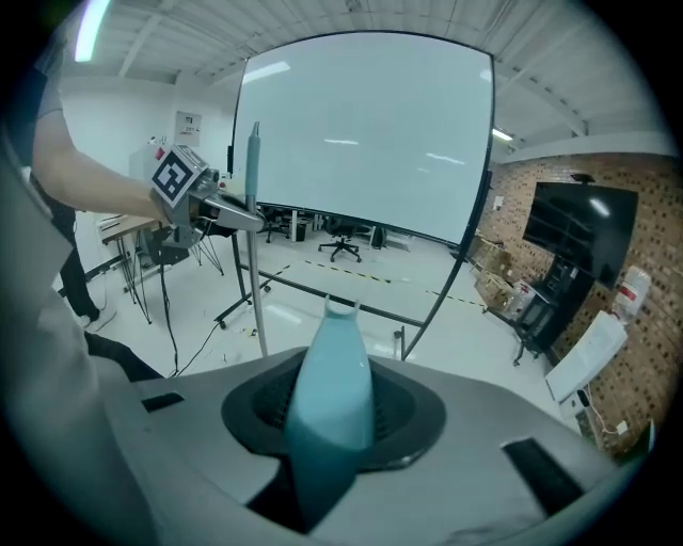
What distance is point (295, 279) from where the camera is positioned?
163.9 cm

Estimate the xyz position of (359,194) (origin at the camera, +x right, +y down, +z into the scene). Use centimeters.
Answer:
(9.0, -30.6, 59.3)

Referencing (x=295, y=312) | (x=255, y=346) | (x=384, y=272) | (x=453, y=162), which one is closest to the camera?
(x=453, y=162)

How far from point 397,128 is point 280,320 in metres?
1.288

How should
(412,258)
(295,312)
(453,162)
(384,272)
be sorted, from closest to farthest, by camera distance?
(453,162) < (295,312) < (384,272) < (412,258)

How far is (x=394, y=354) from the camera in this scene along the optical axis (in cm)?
100.1

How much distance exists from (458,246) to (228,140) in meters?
3.949

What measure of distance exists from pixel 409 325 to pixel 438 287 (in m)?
0.996

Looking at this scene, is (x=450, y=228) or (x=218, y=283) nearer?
(x=450, y=228)

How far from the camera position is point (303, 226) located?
2586mm

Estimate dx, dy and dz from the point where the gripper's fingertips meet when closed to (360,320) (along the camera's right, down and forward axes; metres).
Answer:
(0.200, 0.336, 1.150)

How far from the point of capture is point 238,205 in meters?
0.254

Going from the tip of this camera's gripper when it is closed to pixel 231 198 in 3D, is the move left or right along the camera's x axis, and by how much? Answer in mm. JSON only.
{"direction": "left", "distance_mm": 185}

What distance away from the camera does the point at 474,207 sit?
462 millimetres

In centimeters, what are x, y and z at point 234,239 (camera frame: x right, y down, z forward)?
(-66.0, -21.3, 93.0)

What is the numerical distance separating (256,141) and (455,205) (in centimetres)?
63.9

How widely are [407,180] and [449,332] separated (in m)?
1.357

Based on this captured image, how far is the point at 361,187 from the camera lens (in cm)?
57.8

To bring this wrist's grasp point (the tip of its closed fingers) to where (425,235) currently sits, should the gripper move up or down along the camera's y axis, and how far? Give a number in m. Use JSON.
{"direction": "up", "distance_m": 0.199}

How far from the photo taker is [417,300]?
1.591m

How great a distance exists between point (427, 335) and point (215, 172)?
152.7 centimetres

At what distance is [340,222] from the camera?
6.291 ft

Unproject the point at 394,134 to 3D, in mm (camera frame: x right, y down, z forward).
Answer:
(208, -494, 454)

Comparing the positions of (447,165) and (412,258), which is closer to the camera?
(447,165)

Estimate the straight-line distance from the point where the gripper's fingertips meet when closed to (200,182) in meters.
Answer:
0.286

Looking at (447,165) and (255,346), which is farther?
(255,346)

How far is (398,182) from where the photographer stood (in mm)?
528
